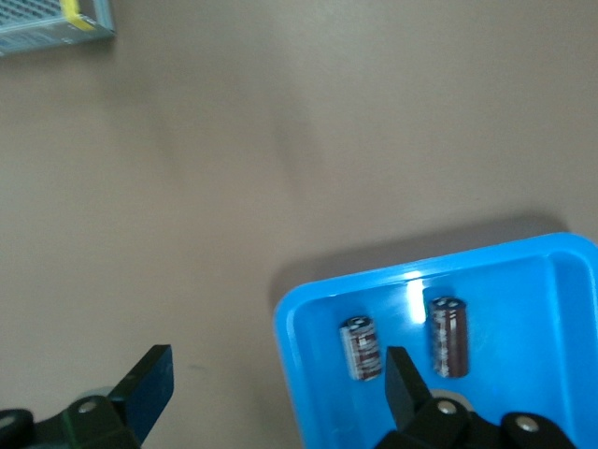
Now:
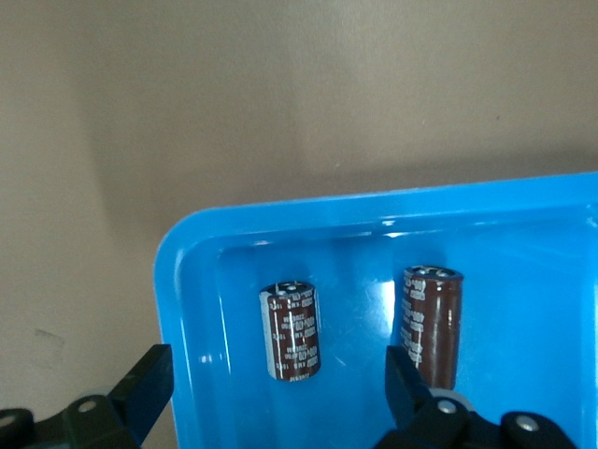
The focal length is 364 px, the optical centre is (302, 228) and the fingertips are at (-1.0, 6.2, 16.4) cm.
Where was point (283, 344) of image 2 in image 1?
[360, 359]
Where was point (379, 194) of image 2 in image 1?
[406, 264]
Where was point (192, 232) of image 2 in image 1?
[296, 299]
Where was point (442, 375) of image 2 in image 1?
[460, 367]
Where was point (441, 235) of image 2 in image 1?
[450, 277]
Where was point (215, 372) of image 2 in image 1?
[316, 380]
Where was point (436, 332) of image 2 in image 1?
[454, 341]
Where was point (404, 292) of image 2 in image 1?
[430, 317]
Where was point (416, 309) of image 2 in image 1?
[439, 328]
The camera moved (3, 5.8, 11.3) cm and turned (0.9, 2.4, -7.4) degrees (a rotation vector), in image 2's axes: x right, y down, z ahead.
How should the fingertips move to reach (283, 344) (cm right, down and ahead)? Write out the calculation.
Same point in image 1: (360, 359)
Lens distortion: small
Without the rotation = (360, 359) rotated by (-0.9, -2.4, 7.4) degrees = (327, 370)
Disparity in x = 327 - 283 = 44 px
Pixels from centre = 327 - 302 = 25 px
Depth = (focal length * move right - pixels from centre * move ahead) / disparity = (364 * 3 - 25 * 11.3) / 44 = (1092 - 282.5) / 44 = 809.5 / 44 = 18.4 cm
Right of the camera = (x - centre x) * depth / focal length = (283 - 302) * 18.4 / 364 = -1.0 cm
Down from the camera = (y - centre y) * depth / focal length = (344 - 228) * 18.4 / 364 = 5.9 cm
From the fingertips = (right, down, depth) - fingertips = (-1.0, 5.9, 18.4) - (-1.0, 6.2, 16.4) = (0.0, -0.3, 2.0) cm
Is that point where the fingertips would close? no
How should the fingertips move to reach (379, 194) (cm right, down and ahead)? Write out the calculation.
Same point in image 1: (406, 264)
Lens distortion: small
Without the rotation = (406, 264) rotated by (-0.9, -2.4, 7.4) degrees = (384, 281)
Disparity in y = 281 - 194 = 87 px
Pixels from centre = 281 - 228 = 53 px
Depth = (focal length * move down - pixels from centre * move ahead) / disparity = (364 * 5.8 - 53 * 11.3) / 87 = (2111.2 - 598.9) / 87 = 1512.3 / 87 = 17.4 cm
Right of the camera = (x - centre x) * depth / focal length = (379 - 302) * 17.4 / 364 = 3.7 cm
Down from the camera = (y - centre y) * depth / focal length = (194 - 228) * 17.4 / 364 = -1.6 cm
From the fingertips = (right, down, depth) - fingertips = (3.7, -1.6, 17.4) - (-1.0, 6.2, 16.4) = (4.7, -7.8, 1.0) cm
Is that point where the fingertips would close? no
